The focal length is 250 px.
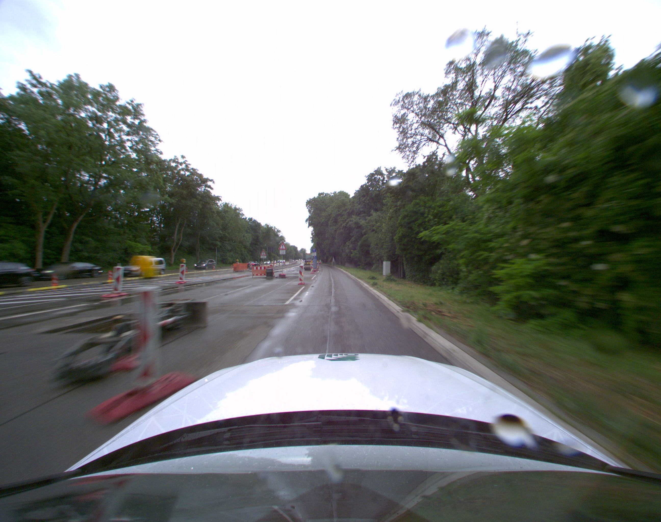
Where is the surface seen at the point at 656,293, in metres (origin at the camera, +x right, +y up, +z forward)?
(4.44, -0.47, 3.42)

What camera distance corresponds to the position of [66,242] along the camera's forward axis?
2195 centimetres

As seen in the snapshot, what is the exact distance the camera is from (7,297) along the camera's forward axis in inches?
377

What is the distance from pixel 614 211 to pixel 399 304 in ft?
16.4

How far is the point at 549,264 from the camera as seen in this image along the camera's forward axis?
5107 millimetres

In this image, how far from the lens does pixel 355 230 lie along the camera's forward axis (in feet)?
145

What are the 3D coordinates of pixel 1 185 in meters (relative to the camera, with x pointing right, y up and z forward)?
(-31.19, 6.83, 23.14)

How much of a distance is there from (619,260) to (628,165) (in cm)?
197

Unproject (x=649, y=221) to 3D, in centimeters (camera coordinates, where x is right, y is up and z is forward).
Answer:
(524, 62, 412)

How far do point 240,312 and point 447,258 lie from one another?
10.5 meters

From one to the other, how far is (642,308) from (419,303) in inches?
168

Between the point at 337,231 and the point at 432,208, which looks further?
the point at 337,231

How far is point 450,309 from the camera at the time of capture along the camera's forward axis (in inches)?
267

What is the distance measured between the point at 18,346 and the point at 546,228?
10.7m

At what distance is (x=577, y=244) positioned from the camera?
4.62 metres

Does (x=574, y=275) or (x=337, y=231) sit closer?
(x=574, y=275)

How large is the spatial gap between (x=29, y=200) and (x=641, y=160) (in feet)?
110

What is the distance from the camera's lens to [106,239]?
26.6 meters

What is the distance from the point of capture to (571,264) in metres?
4.86

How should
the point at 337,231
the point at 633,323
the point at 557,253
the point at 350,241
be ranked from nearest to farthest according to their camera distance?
1. the point at 633,323
2. the point at 557,253
3. the point at 350,241
4. the point at 337,231

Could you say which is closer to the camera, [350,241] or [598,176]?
[598,176]

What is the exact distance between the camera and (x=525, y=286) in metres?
5.23

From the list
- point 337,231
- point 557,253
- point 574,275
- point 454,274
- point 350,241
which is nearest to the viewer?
point 574,275
